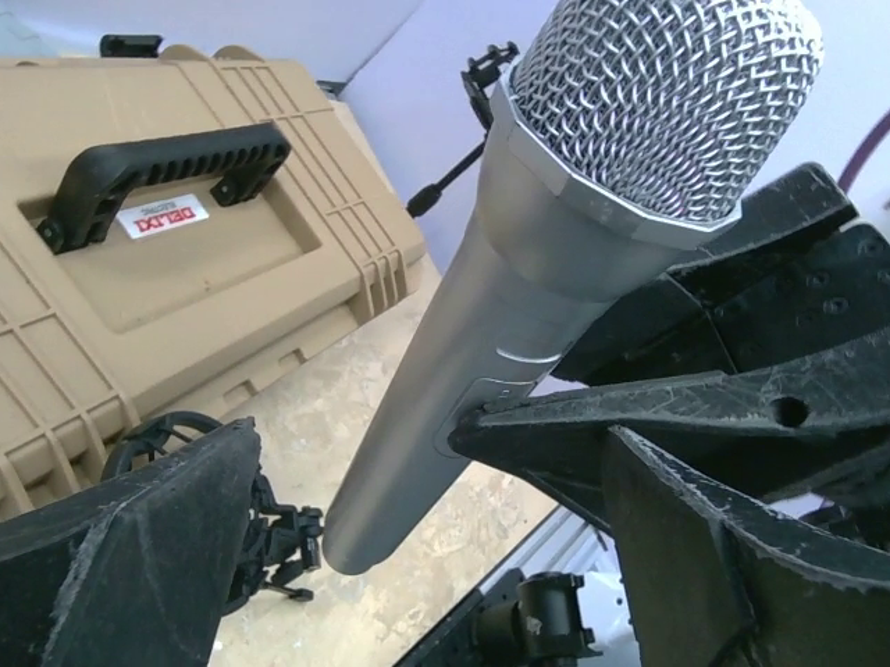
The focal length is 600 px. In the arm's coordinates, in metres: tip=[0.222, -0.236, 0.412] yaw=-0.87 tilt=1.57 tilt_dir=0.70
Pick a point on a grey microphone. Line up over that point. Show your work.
Grey microphone: pixel (647, 100)
Where the gripper would land: (430, 436)
Error right in the image ≈ -0.031 m (measured parallel to the ground, though from here the point appears right of the landing spot)
Error up in the image ≈ 0.003 m
Image right, in the arm's axes = (cos(yaw), sin(yaw)) = (cos(-0.87), sin(-0.87)) = (0.645, -0.764)
Image up, in the arm's axes = (-sin(yaw), cos(yaw)) = (0.764, 0.645)
Move = error right × image right + error up × image up = -0.031 × (0.645, -0.764) + 0.003 × (0.764, 0.645) = (-0.018, 0.026) m
Target = tip + move = (0.222, -0.236) + (-0.018, 0.026) = (0.204, -0.210) m
Distance to move = √((-0.018)² + 0.026²) = 0.032 m
Lined up before the move (within 0.02 m)? 0.032 ≥ 0.02, so no
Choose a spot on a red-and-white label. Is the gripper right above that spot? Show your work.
Red-and-white label: pixel (152, 218)
Where the gripper would land: (430, 436)
Error right in the image ≈ -0.071 m
Error up in the image ≈ 0.213 m
Image right, in the arm's axes = (cos(yaw), sin(yaw)) = (cos(-0.87), sin(-0.87)) = (0.645, -0.764)
Image up, in the arm's axes = (-sin(yaw), cos(yaw)) = (0.764, 0.645)
Move = error right × image right + error up × image up = -0.071 × (0.645, -0.764) + 0.213 × (0.764, 0.645) = (0.117, 0.192) m
Target = tip + move = (0.222, -0.236) + (0.117, 0.192) = (0.339, -0.044) m
Distance to move = √(0.117² + 0.192²) = 0.225 m
Lined up (within 0.02 m)? 0.225 ≥ 0.02, so no
